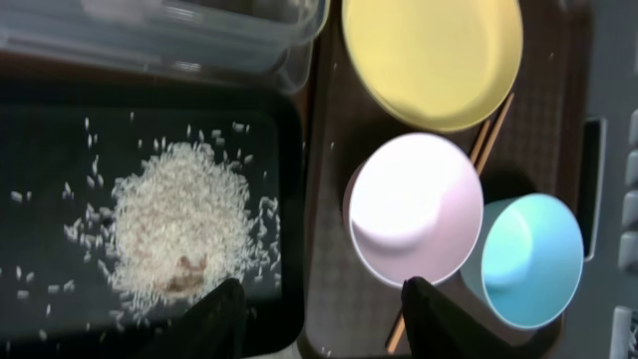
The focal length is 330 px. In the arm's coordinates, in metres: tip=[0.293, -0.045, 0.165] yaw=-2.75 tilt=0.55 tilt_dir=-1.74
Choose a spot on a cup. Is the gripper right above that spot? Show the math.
Cup: at (521, 269)
Going straight down, the gripper lands at: (253, 223)
Offset right in the image ≈ 0.273 m
Offset up in the image ≈ -0.056 m
Image right, in the arm's axes = (cos(yaw), sin(yaw)) = (cos(-2.75), sin(-2.75)) = (-0.924, -0.382)
Image up, in the arm's axes = (-sin(yaw), cos(yaw)) = (0.382, -0.924)
Move = offset right · image right + offset up · image up = 0.273 · (-0.924, -0.382) + (-0.056) · (0.382, -0.924) = (-0.274, -0.053) m
Target = tip + move = (0.293, -0.045) + (-0.274, -0.053) = (0.019, -0.098) m
Distance to move = √((-0.274)² + (-0.053)²) = 0.279 m
Lined up (within 0.02 m)? 0.279 ≥ 0.02, so no
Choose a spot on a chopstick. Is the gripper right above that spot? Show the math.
Chopstick: at (479, 155)
Going straight down, the gripper lands at: (253, 223)
Offset right in the image ≈ 0.219 m
Offset up in the image ≈ 0.062 m
Image right, in the arm's axes = (cos(yaw), sin(yaw)) = (cos(-2.75), sin(-2.75)) = (-0.924, -0.382)
Image up, in the arm's axes = (-sin(yaw), cos(yaw)) = (0.382, -0.924)
Move = offset right · image right + offset up · image up = 0.219 · (-0.924, -0.382) + 0.062 · (0.382, -0.924) = (-0.179, -0.141) m
Target = tip + move = (0.293, -0.045) + (-0.179, -0.141) = (0.114, -0.186) m
Distance to move = √((-0.179)² + (-0.141)²) = 0.228 m
Lined up (within 0.02 m)? 0.228 ≥ 0.02, so no
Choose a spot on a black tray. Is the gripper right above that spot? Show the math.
Black tray: at (47, 158)
Going straight down, the gripper lands at: (253, 223)
Offset right in the image ≈ -0.137 m
Offset up in the image ≈ 0.048 m
Image right, in the arm's axes = (cos(yaw), sin(yaw)) = (cos(-2.75), sin(-2.75)) = (-0.924, -0.382)
Image up, in the arm's axes = (-sin(yaw), cos(yaw)) = (0.382, -0.924)
Move = offset right · image right + offset up · image up = -0.137 · (-0.924, -0.382) + 0.048 · (0.382, -0.924) = (0.145, 0.008) m
Target = tip + move = (0.293, -0.045) + (0.145, 0.008) = (0.438, -0.037) m
Distance to move = √(0.145² + 0.008²) = 0.145 m
Lined up (within 0.02 m)? 0.145 ≥ 0.02, so no
